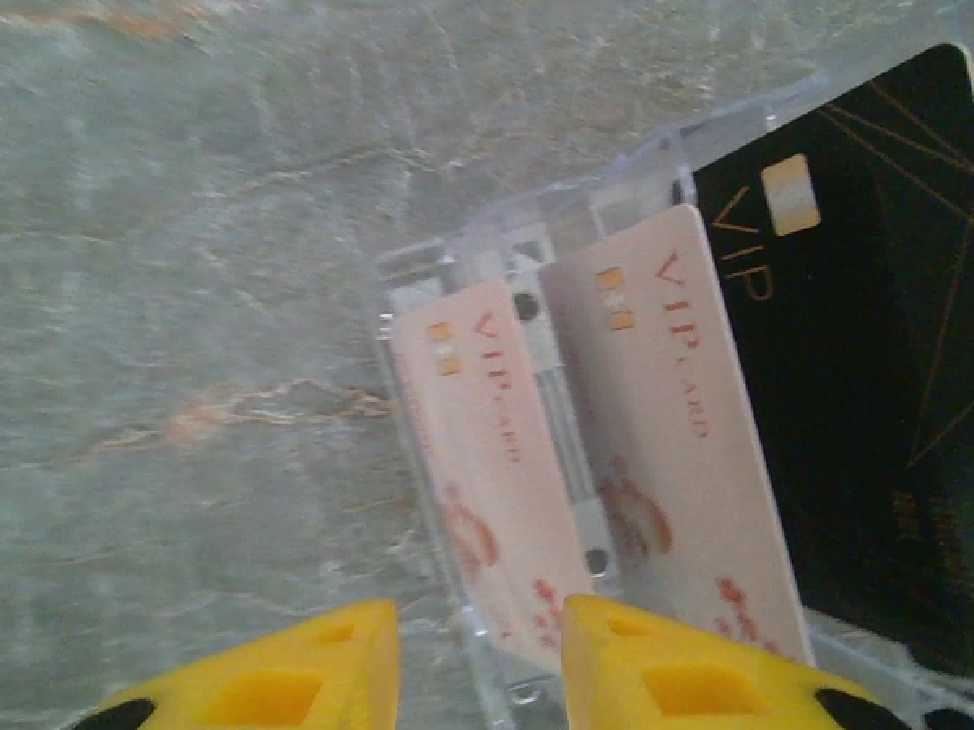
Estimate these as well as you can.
Input: How should the gripper move sideways to get away from the black card at pixel [847, 220]: to the left or to the right?
Output: left
Input: which direction does the black card at pixel [847, 220] need to be dragged to reach the pale pink credit card at pixel [460, 348], right or left?
Output: left
Input: Is the black card at pixel [847, 220] located up or down from the pale pink credit card at pixel [460, 348], as seen in the picture?
Output: up
Input: The pale pink credit card at pixel [460, 348] stays put; to reach it, must the black card at pixel [847, 220] move farther from the camera or closer to it?
Output: farther
